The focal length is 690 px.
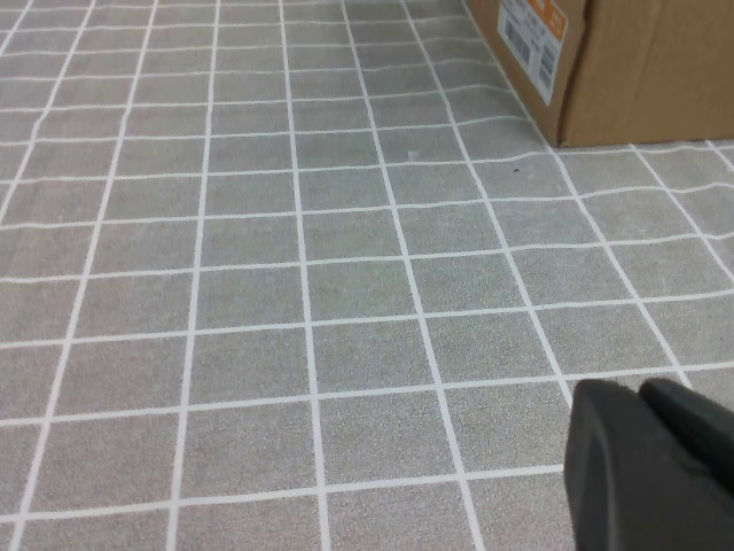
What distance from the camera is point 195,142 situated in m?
0.40

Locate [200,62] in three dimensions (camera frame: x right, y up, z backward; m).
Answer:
(-0.109, 0.153, -0.469)

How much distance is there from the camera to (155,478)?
239 millimetres

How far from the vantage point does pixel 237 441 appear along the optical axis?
0.821ft

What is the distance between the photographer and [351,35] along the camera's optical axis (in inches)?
19.90

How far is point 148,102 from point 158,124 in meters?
0.03

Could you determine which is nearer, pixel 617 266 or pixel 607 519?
pixel 607 519

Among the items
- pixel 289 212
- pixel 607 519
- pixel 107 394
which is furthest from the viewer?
pixel 289 212

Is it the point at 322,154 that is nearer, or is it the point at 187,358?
the point at 187,358

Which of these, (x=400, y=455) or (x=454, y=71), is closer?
(x=400, y=455)

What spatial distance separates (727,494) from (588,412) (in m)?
0.02

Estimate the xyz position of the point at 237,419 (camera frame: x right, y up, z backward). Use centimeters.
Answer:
(-4.6, -4.7, -25.7)

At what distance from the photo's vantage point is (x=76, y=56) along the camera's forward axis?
1.548 feet

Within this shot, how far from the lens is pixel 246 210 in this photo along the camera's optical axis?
35.0 centimetres

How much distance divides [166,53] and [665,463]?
46.6 centimetres

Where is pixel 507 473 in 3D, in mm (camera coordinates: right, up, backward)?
(50, -63, -242)

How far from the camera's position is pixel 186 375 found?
0.27 metres

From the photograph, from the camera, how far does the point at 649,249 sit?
333 millimetres

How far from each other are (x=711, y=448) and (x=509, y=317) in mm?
211

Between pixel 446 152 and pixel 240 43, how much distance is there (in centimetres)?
19.2

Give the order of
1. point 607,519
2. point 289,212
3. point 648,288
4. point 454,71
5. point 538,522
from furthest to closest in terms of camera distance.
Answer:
1. point 454,71
2. point 289,212
3. point 648,288
4. point 538,522
5. point 607,519

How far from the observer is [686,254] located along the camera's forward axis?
1.083 feet

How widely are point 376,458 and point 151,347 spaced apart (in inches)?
4.09
